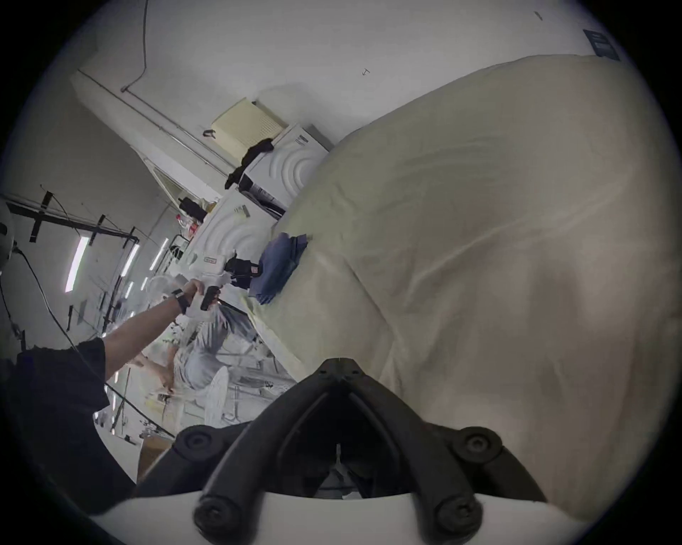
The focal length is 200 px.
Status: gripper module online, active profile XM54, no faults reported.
Let me check the distance from point [380, 231] to point [333, 185]. (Unit: mm)
roughly 405 mm
In terms of distance to the camera, which is greater: the shirt at [282, 257] or point [333, 185]?
point [333, 185]
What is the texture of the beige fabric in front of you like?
Smooth with some wrinkles
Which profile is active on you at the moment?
XM54
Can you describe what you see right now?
I see a large surface covered in beige fabric with a bundle of blue cloth at its edge, a person reaching out with a device in hand, and white machines along a wall behind.
I'd like to know the distance between the shirt at [282, 257] and point [201, 273]. (Unit: mm)
roughly 244 mm
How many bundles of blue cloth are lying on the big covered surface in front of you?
One
